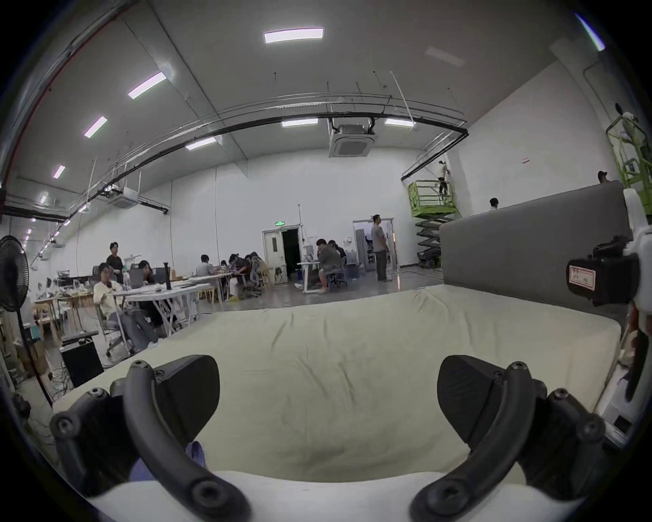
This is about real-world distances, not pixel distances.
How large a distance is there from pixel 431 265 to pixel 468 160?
477.7 cm

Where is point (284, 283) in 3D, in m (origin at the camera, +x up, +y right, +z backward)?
(-0.823, -1.574, -7.055)

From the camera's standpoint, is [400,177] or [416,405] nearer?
[416,405]

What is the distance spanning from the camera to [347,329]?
86.6 centimetres

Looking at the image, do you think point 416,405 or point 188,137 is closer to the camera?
point 416,405

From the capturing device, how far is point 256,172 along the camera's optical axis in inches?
277.33

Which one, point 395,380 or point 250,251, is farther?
point 250,251

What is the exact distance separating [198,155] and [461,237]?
8.440 meters

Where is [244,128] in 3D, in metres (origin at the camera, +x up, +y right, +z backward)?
(2.758, -1.698, -3.157)

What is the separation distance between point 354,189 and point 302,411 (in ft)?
25.511

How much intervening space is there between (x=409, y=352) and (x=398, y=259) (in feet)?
24.404

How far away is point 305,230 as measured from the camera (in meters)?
7.233

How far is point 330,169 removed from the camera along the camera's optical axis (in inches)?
285.89

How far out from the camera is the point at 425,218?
261.58 inches

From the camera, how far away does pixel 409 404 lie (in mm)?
333

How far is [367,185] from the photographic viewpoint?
737.0 centimetres

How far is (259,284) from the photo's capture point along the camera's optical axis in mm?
5250

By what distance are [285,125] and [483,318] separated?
6.814 meters

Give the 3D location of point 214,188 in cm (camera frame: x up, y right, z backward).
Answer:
(309.2, -471.4, -690.6)

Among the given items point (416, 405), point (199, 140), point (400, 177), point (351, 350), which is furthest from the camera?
point (400, 177)

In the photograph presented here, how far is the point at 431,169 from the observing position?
24.127ft

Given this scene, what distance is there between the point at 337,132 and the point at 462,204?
592.2 cm

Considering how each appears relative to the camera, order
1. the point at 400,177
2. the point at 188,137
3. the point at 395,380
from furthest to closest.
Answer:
the point at 400,177 → the point at 188,137 → the point at 395,380
